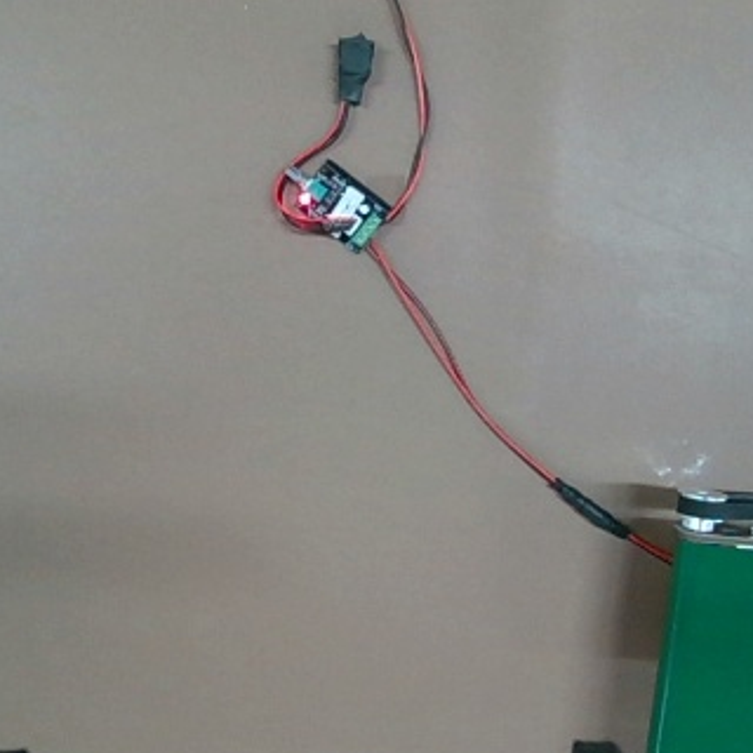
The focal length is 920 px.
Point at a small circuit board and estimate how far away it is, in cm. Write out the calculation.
Location: (344, 201)
Opposite edges: (309, 180), (374, 230)
Span in pixels = sqrt((374 - 309)^2 + (230 - 180)^2) = 82 px
Actual span ≈ 4.9 cm
Depth = focal length * actual span / span in pixels = 920 * 4.9 / 82 = 55.0 cm
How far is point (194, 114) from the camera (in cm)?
54.9
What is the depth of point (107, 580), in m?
0.589
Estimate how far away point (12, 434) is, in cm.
57.4
